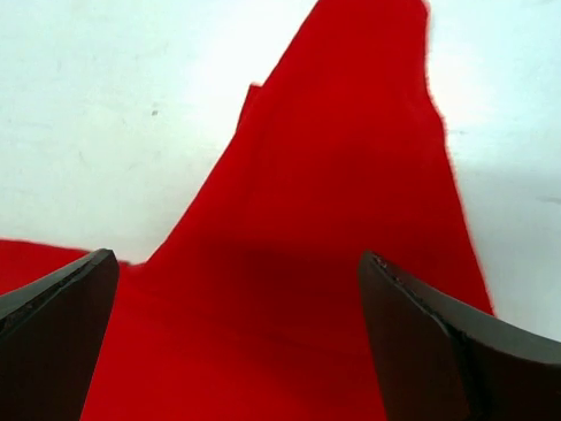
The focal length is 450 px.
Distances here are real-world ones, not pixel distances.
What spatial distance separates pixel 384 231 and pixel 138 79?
0.15 metres

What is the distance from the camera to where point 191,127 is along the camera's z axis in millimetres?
236

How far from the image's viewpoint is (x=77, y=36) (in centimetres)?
24.2

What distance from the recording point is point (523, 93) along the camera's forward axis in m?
0.21

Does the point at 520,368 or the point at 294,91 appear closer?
the point at 520,368

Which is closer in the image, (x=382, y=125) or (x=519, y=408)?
(x=519, y=408)

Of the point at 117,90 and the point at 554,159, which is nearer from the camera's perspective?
the point at 554,159

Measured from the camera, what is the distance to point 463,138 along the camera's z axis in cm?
21.3

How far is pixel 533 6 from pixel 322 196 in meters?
0.12

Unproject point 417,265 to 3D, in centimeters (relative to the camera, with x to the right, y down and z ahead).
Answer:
(6.7, 2.7, 22.3)

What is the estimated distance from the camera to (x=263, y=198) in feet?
0.76

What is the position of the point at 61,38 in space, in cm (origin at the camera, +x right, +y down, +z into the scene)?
(-12.3, -9.6, 24.4)

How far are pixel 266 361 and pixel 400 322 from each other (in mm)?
146

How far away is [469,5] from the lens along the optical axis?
0.21 m

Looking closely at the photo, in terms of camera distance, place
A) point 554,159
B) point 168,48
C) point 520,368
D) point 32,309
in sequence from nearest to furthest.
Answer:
point 520,368 → point 32,309 → point 554,159 → point 168,48

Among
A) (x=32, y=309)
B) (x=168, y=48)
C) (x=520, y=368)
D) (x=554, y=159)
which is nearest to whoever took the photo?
(x=520, y=368)

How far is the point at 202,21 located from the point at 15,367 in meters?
0.19

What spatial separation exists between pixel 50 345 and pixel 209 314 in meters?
0.15

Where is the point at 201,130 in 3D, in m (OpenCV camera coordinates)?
(-0.042, -0.042, 0.236)

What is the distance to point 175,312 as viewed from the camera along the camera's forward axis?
0.25 m

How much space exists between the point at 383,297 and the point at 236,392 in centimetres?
15.4

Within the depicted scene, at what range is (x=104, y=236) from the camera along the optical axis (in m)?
0.25

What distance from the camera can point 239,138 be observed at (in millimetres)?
229
